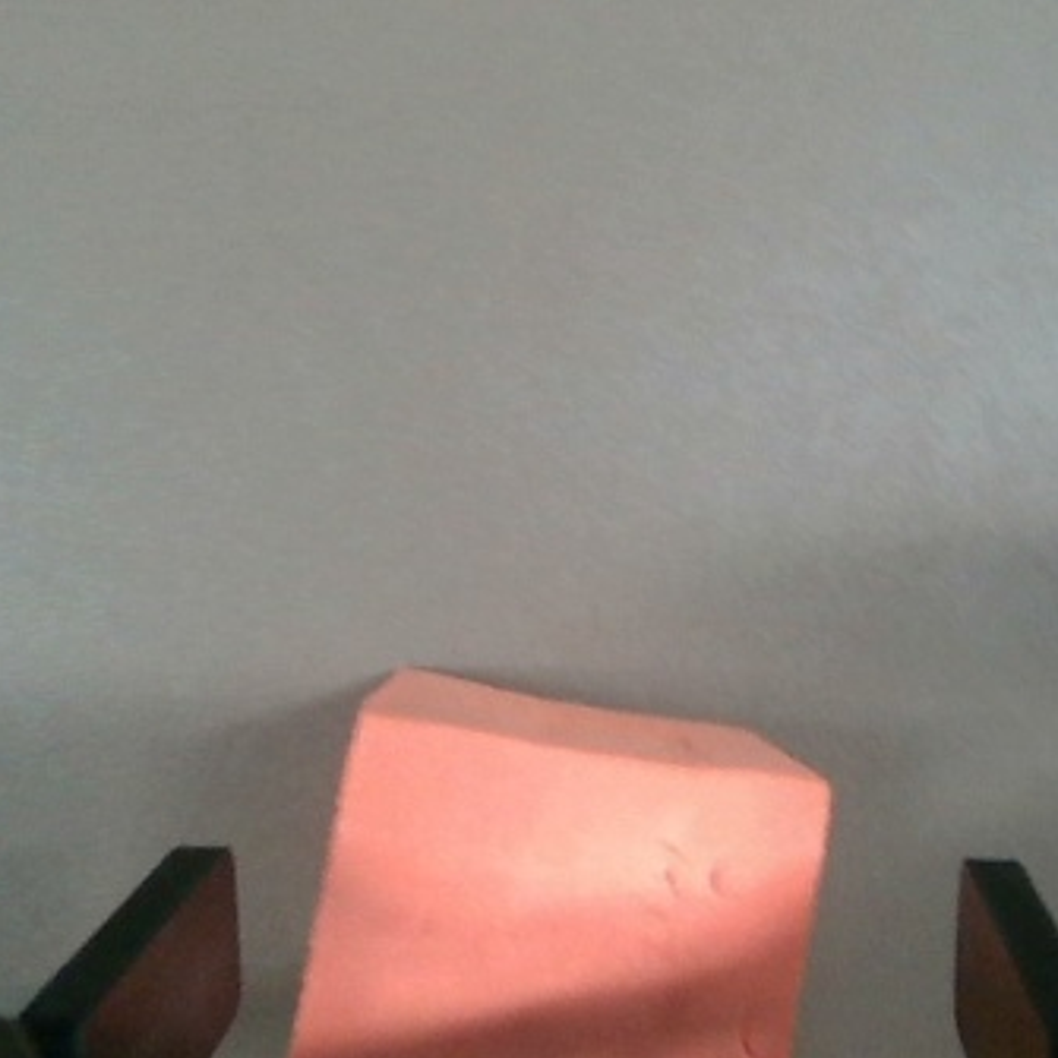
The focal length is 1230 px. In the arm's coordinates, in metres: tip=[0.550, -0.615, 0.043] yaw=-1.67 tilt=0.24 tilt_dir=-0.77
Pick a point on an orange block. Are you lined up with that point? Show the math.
Orange block: pixel (563, 917)
Spot straight below the gripper: (599, 927)
Gap right in the image ≈ -0.006 m
Gap up in the image ≈ 0.005 m
Image right, in the arm's axes = (cos(yaw), sin(yaw)) = (cos(-1.67), sin(-1.67)) = (-0.099, -0.995)
Image up, in the arm's axes = (-sin(yaw), cos(yaw)) = (0.995, -0.099)
Move = gap right · image right + gap up · image up = -0.006 · (-0.099, -0.995) + 0.005 · (0.995, -0.099) = (0.006, 0.005) m
New position = tip + move = (0.550, -0.615) + (0.006, 0.005) = (0.556, -0.610) m
Distance to move = √(0.006² + 0.005²) = 0.008 m
Lined up (within 0.02 m)? 0.008 < 0.02, so yes
